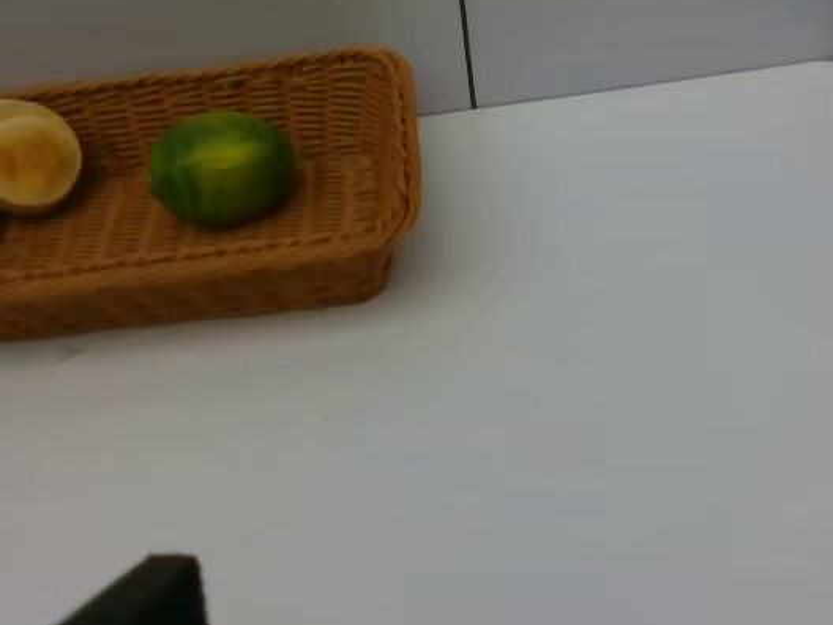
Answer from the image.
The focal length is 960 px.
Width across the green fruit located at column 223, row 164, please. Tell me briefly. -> The green fruit located at column 223, row 164: about 8.1 centimeters.
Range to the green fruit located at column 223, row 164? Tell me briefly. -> 54.6 centimeters from the camera.
